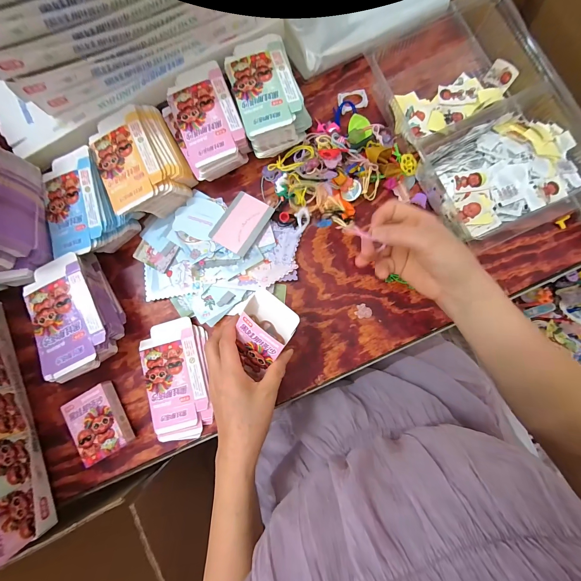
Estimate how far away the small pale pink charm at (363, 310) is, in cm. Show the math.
Opposite edges: (354, 312), (372, 312)
Real size ~ 2.6 cm
Size in pixels = 372 - 354 = 18 px
Focal length ~ 270 px
Distance = focal length * real size / size in pixels = 270 * 2.6 / 18 = 39.0 cm
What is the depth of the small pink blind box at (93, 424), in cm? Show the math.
Opposite edges: (84, 392), (111, 455)
Real size ~ 9.6 cm
Size in pixels = sqrt((111 - 84)**2 + (455 - 392)**2) = 69 px
Distance = focal length * real size / size in pixels = 270 * 9.6 / 69 = 37.6 cm
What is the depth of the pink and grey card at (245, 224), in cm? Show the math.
Opposite edges: (258, 200), (225, 248)
Real size ~ 8.7 cm
Size in pixels = sqrt((258 - 225)**2 + (248 - 200)**2) = 58 px
Distance = focal length * real size / size in pixels = 270 * 8.7 / 58 = 40.5 cm
